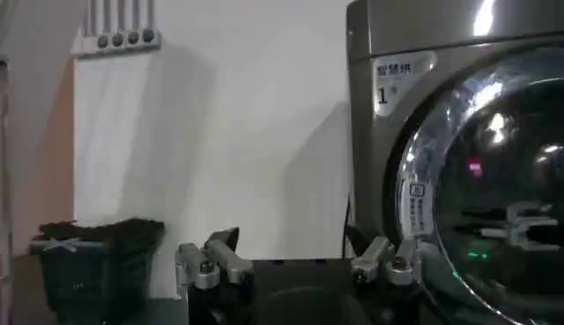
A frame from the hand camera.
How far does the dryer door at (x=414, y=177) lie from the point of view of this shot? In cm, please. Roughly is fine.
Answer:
60 cm
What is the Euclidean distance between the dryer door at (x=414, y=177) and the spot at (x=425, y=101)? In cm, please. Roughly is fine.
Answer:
16 cm
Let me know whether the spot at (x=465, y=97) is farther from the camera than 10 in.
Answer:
yes
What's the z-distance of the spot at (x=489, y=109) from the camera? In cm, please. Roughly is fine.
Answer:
58 cm
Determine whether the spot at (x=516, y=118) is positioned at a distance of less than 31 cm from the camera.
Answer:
no
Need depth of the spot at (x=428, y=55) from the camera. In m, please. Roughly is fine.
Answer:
0.61 m
